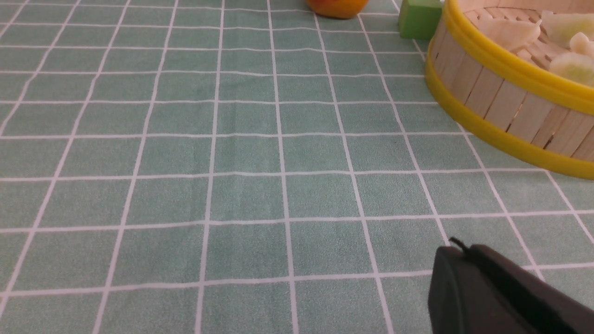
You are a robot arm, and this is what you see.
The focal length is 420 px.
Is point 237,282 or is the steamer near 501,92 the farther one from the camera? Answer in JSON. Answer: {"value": "steamer near 501,92"}
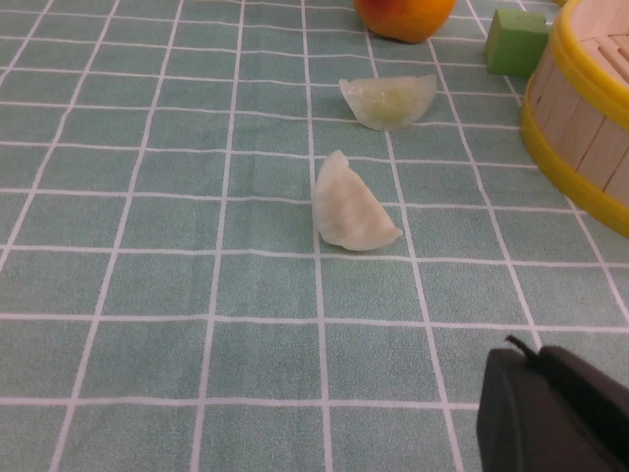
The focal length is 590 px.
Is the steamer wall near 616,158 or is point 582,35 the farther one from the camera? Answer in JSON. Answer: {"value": "point 582,35"}
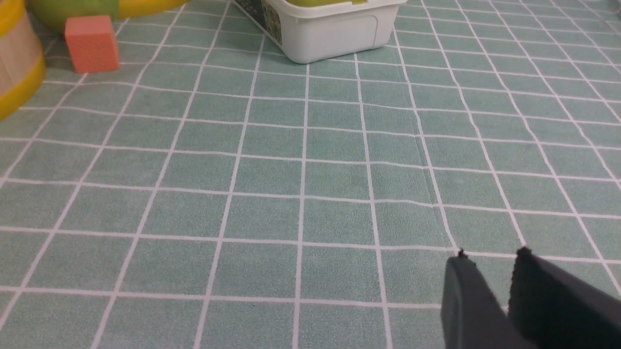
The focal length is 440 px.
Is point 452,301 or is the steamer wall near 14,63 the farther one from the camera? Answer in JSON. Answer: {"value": "steamer wall near 14,63"}
